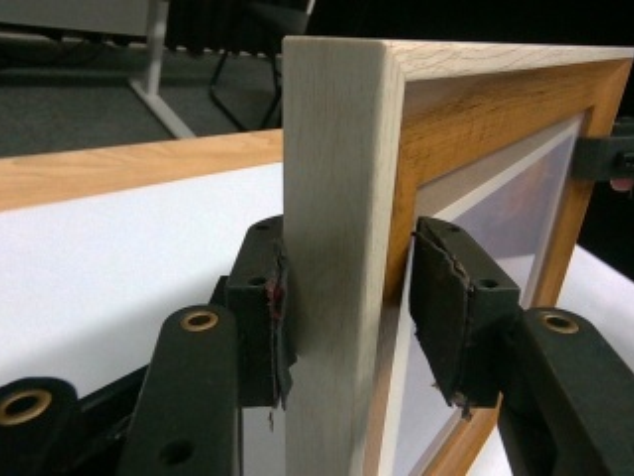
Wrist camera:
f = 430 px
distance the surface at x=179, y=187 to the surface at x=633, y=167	30 centimetres
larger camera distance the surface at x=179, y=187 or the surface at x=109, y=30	The surface at x=109, y=30
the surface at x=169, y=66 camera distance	209 centimetres
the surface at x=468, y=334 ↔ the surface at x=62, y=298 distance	23 centimetres
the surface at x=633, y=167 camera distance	23 centimetres
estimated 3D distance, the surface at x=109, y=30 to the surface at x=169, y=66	53 centimetres
